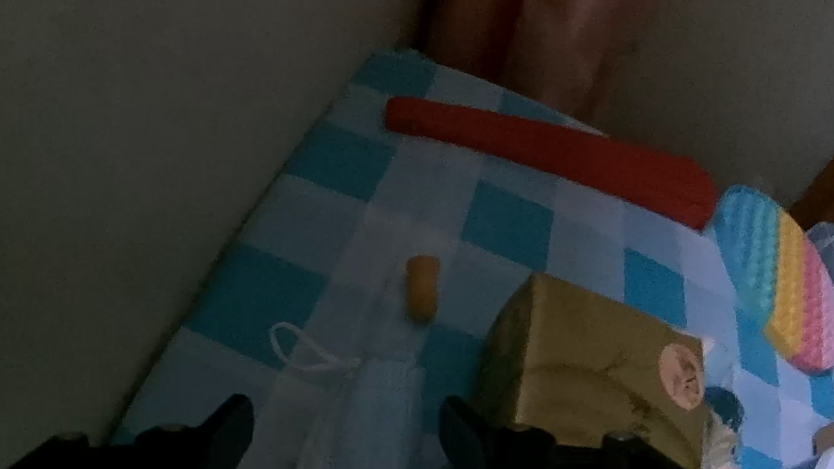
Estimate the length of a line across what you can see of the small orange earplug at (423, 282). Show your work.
Actual span ≈ 3.3 cm
Edges: (423, 255), (423, 322)
Apparent span = 322 − 255 = 67 px
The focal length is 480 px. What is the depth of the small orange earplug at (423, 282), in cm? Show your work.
Depth = focal length × actual span / apparent span = 480 × 3.3 / 67 = 23.6 cm
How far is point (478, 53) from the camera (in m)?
0.46
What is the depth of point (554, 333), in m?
0.16
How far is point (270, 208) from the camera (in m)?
0.25
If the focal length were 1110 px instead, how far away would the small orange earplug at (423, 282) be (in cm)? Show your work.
Depth = focal length × actual span / apparent span = 1110 × 3.3 / 67 = 54.7 cm
